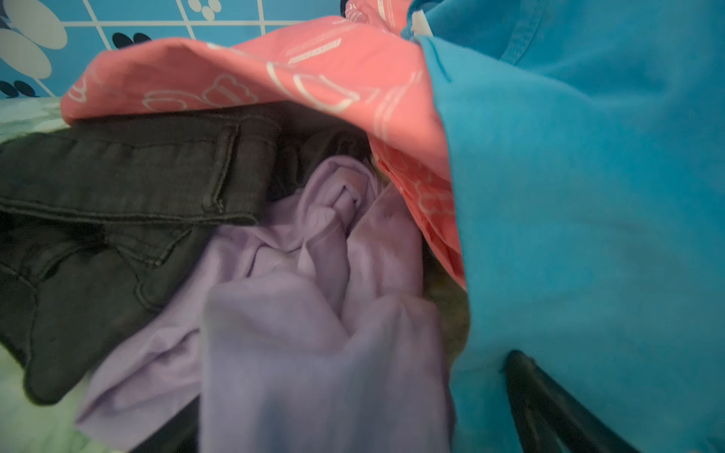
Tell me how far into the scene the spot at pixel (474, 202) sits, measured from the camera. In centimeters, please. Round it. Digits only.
7

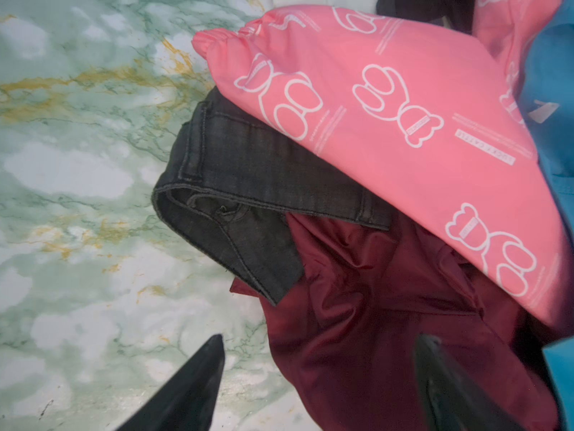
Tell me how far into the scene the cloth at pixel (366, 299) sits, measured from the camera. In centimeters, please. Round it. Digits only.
19

